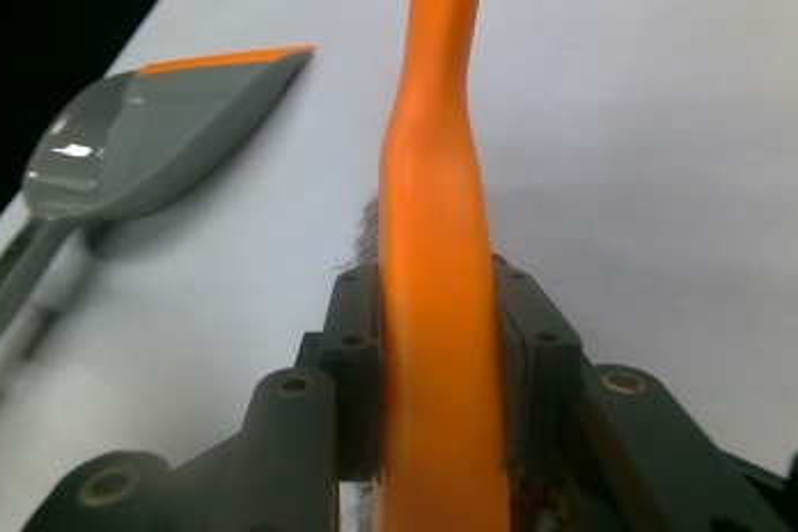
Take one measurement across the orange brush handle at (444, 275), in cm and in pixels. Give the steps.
True size ≈ 1.9 cm
Edges: (381, 275), (491, 275)
Size in pixels = 491 − 381 = 110 px
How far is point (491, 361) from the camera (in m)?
0.082
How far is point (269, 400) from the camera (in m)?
0.066
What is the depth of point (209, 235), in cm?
25.2
